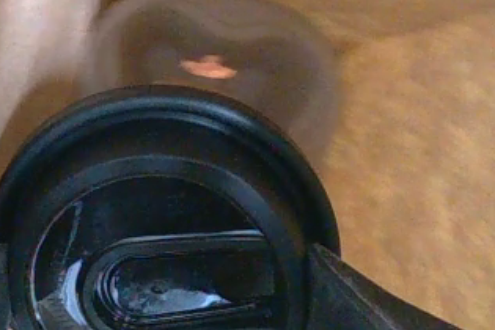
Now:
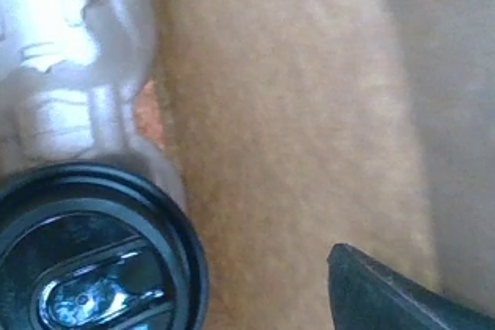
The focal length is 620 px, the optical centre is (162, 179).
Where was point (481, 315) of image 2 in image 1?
on the gripper
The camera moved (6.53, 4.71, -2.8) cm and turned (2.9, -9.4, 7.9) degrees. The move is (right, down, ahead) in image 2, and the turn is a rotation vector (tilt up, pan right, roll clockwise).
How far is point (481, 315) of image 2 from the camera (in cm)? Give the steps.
Same point in image 1: it moves with the camera, so can't triangulate
Depth by eye ≈ 10.1 cm
